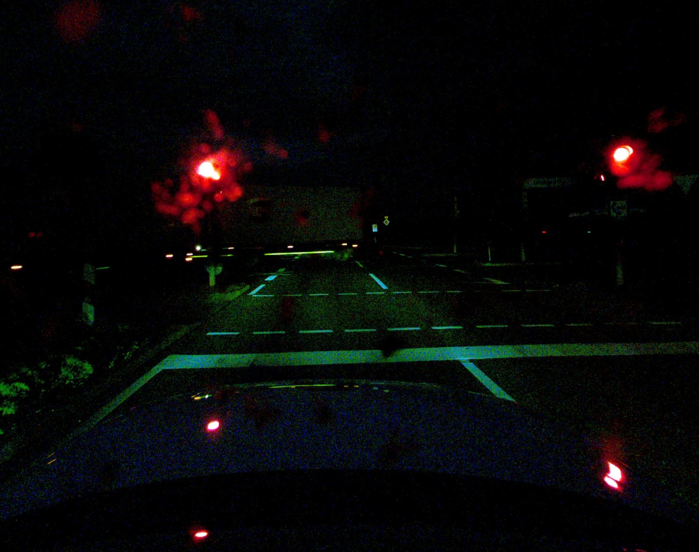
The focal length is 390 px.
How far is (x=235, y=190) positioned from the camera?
18.1 metres

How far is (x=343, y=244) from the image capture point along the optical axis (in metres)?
21.3

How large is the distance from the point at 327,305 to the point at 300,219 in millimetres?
11714

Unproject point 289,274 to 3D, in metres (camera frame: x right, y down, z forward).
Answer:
(-2.27, -0.03, 14.63)

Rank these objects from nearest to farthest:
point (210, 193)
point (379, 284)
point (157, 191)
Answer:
1. point (210, 193)
2. point (379, 284)
3. point (157, 191)

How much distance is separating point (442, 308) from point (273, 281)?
6.48 metres

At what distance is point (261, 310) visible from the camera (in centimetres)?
778

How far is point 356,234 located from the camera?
2073 cm

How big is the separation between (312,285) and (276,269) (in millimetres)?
5870

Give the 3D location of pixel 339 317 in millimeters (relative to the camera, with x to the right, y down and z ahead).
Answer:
(-194, 741, 7338)

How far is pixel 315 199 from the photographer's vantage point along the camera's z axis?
64.7 feet

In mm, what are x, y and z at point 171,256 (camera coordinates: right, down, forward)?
(-7653, -798, 16344)

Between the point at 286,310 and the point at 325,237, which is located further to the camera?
the point at 325,237

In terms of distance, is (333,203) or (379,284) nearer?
(379,284)

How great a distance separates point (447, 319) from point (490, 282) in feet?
18.2

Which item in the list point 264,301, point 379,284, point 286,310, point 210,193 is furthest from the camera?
point 379,284

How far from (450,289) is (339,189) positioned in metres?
11.1

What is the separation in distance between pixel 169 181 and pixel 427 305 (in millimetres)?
12755

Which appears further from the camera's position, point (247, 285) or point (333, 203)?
point (333, 203)

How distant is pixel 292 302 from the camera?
877 cm

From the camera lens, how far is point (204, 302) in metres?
8.71

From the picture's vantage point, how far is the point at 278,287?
441 inches

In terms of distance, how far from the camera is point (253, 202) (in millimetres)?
18475
